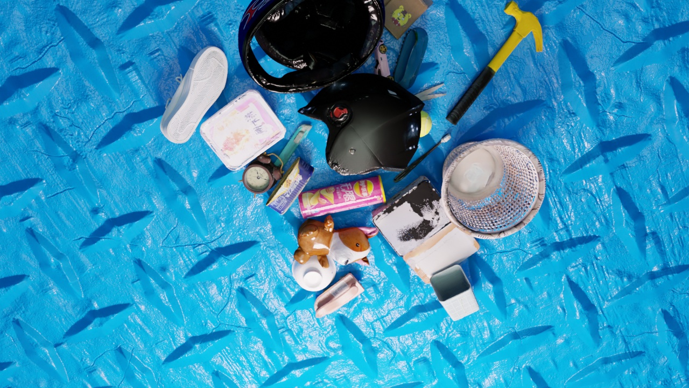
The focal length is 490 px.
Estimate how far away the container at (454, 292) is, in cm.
129.0
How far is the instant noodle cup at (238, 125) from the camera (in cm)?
118.4
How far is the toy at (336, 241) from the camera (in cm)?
124.6
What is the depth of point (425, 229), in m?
1.204
